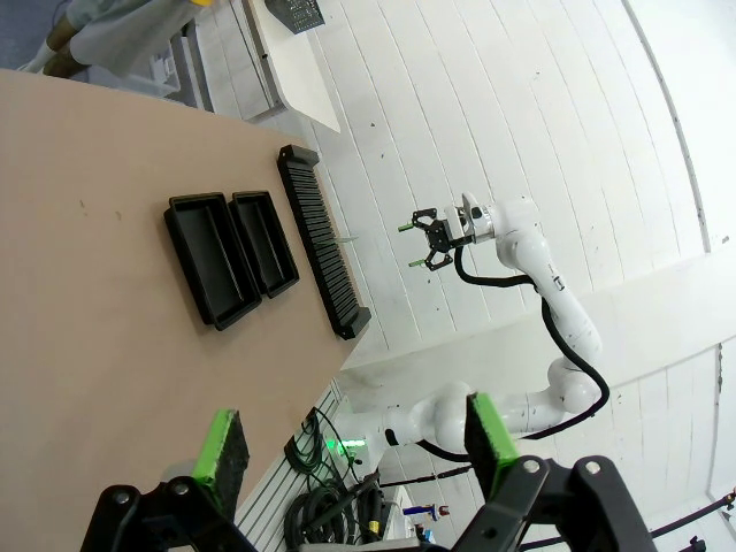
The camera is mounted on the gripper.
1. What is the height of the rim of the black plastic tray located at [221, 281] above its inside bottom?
3 cm.
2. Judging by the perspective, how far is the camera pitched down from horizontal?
15 deg.
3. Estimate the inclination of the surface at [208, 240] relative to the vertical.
88 deg.
